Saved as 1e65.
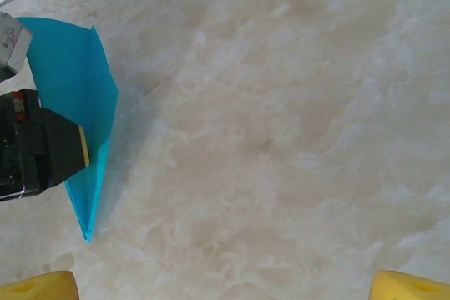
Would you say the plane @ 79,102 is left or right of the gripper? left
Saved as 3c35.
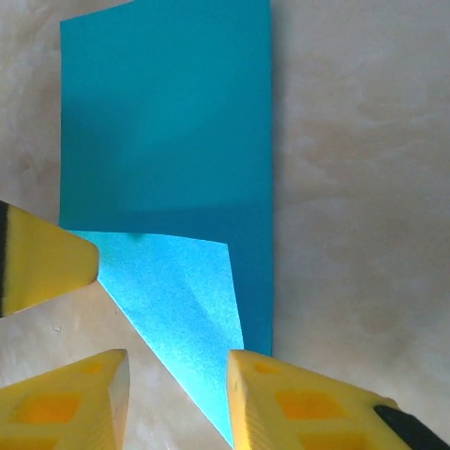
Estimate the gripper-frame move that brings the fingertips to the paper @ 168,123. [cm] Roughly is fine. 0 cm to the left / 4 cm up / 11 cm forward
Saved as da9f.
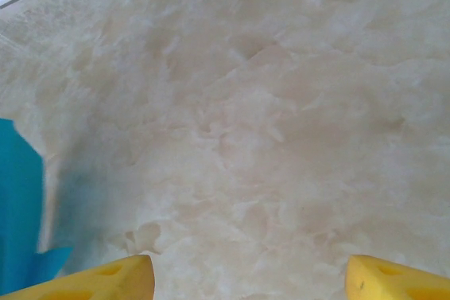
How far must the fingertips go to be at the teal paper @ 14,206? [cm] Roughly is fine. roughly 24 cm
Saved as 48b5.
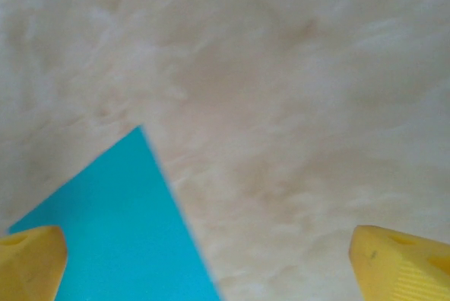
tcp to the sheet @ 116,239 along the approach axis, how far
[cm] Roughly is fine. roughly 9 cm
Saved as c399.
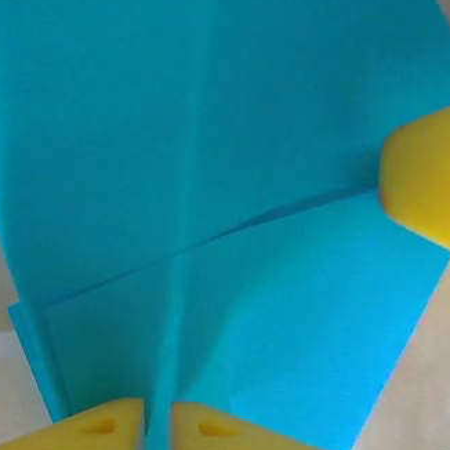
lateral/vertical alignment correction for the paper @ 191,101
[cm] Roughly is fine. 1 cm to the right / 5 cm up
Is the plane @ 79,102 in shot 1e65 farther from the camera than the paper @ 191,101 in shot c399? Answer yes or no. yes
